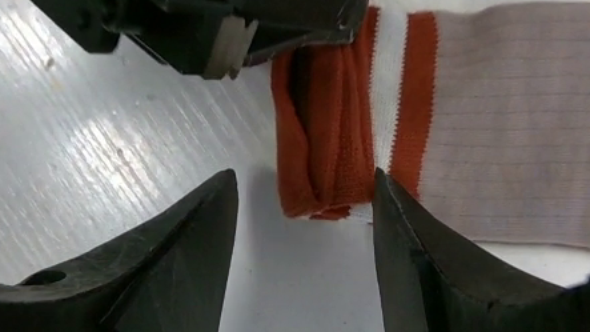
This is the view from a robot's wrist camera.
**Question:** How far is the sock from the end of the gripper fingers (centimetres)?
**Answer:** 9.5

